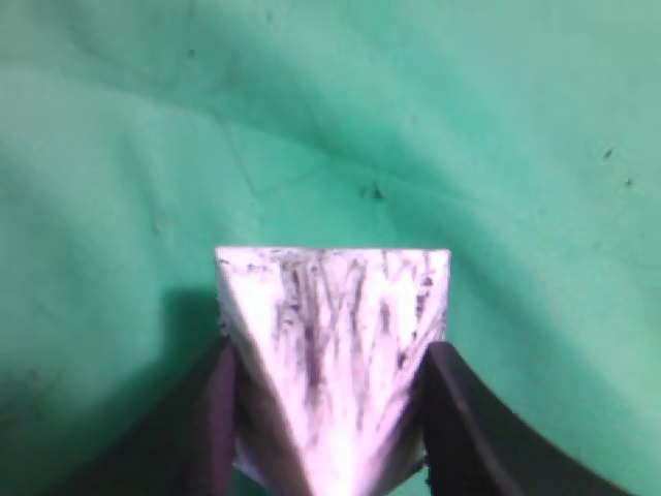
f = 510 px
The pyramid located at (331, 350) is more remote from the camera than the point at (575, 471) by 3.9 centimeters.
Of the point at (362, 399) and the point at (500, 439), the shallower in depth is the point at (500, 439).
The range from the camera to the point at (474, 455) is 7.6 centimeters.
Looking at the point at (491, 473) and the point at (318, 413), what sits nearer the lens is the point at (491, 473).
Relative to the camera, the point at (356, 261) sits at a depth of 11.6 centimeters.
